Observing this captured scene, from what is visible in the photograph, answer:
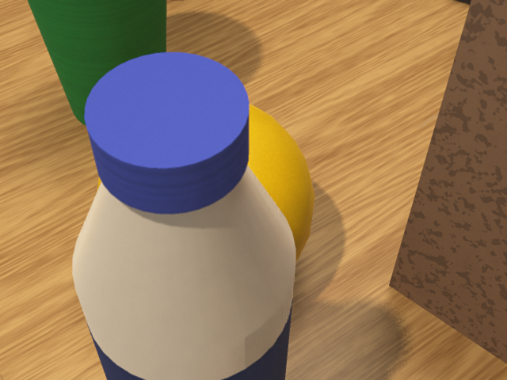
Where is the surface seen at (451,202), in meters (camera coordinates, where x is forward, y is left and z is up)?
(0.236, -0.064, -0.004)

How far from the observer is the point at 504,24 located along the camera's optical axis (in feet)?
0.598

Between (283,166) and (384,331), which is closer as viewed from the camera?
(283,166)

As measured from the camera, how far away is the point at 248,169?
152 millimetres

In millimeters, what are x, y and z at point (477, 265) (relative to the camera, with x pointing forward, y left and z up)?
(247, -76, -26)

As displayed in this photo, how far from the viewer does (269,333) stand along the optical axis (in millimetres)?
166

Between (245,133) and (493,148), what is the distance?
0.106 metres

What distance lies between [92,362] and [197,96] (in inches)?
6.54

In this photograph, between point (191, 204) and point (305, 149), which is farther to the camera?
point (305, 149)

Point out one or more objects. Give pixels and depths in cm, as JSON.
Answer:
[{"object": "bottle", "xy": [181, 229], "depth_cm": 13.9}]

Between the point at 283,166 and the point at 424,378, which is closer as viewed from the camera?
the point at 283,166

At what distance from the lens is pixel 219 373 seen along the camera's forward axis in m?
0.164

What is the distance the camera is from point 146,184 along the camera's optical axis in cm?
12.7

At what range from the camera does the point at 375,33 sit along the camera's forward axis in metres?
0.391

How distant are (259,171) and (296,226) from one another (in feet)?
0.081

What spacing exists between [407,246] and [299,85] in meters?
0.127

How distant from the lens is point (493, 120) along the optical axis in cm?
20.4

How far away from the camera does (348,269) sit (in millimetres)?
296
